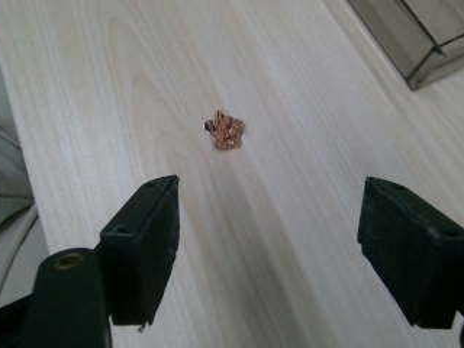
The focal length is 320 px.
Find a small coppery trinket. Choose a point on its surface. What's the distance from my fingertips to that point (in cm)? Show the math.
Where the fingertips would meet: at (263, 192), depth ≈ 11.2 cm
Small coppery trinket: at (224, 131), depth ≈ 16.1 cm
Ahead = object depth - fingertip depth = 16.1 - 11.2 = 4.9 cm
Right of the fingertips ≈ -1.6 cm
Down from the fingertips ≈ -2.8 cm
Straight-line distance = √(ahead² + right² + down²) = √(4.9² + (-1.6)² + (-2.8)²) = 5.9 cm
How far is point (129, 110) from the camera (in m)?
0.168
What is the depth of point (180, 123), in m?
0.166
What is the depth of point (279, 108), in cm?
16.9
